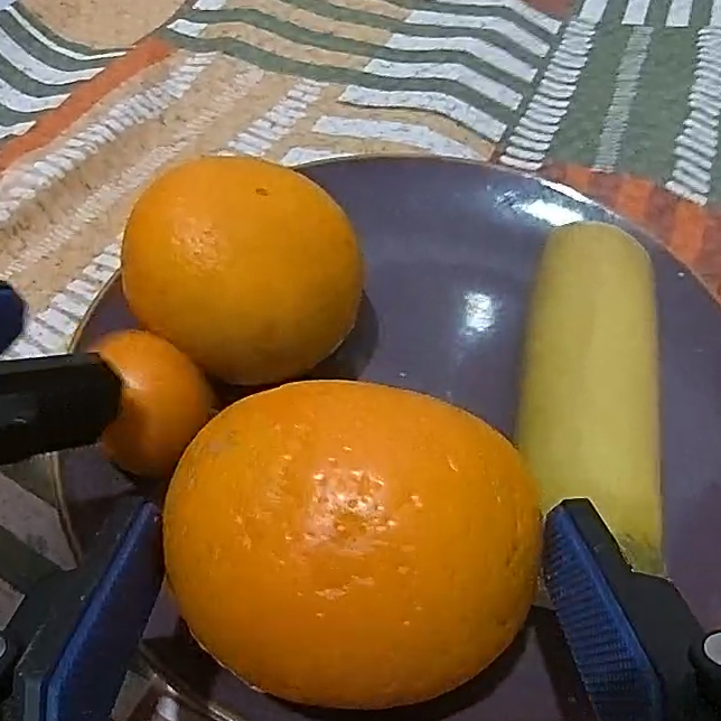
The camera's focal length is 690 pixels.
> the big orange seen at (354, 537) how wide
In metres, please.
0.060
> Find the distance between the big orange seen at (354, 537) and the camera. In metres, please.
0.094
